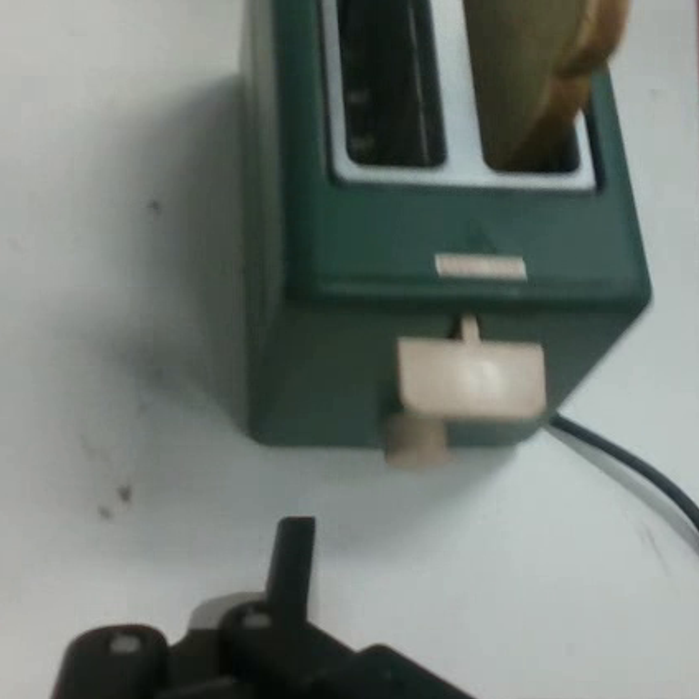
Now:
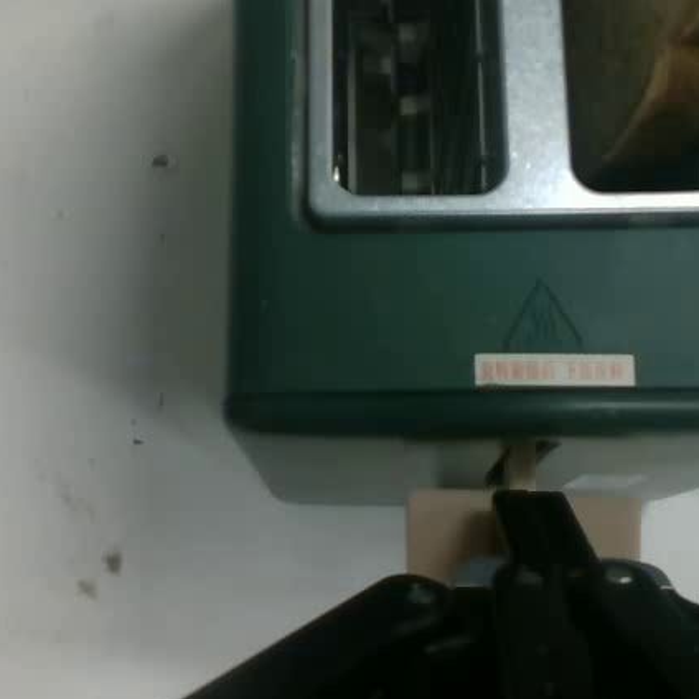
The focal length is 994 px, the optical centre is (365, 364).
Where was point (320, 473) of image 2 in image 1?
[315, 374]
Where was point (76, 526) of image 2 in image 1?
[94, 466]
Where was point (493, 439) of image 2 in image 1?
[446, 314]
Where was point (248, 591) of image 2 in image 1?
[230, 512]
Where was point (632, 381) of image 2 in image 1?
[524, 274]
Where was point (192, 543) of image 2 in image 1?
[185, 478]
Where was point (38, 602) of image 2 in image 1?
[65, 523]
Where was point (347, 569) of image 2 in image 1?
[304, 496]
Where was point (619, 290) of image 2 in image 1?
[514, 226]
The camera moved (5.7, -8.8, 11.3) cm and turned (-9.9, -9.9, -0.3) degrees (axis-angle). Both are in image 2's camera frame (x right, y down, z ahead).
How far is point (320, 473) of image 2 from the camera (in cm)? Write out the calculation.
Match in image 1: (315, 374)
Lens distortion: small
Without the rotation = (315, 374) rotated by (9.9, 9.9, 0.3) degrees = (489, 200)
Parallax in y = 200 - 473 = -273 px
Pixels from centre = 200 - 364 = -164 px
Depth = (focal length * move down - pixels from centre * move ahead) / parallax = (994 * (-8.8) - (-164) * 11.3) / (-273) = (-8747.2 - (-1853.2)) / (-273) = -6894 / (-273) = 25.3 cm
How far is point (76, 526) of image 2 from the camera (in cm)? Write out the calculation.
Match in image 1: (94, 466)
Lens distortion: small
Without the rotation = (94, 466) rotated by (9.9, 9.9, 0.3) degrees = (273, 292)
Parallax in y = 292 - 526 = -234 px
Pixels from centre = 292 - 364 = -72 px
Depth = (focal length * move down - pixels from centre * move ahead) / parallax = (994 * (-8.8) - (-72) * 11.3) / (-234) = (-8747.2 - (-813.6)) / (-234) = -7933.6 / (-234) = 33.9 cm
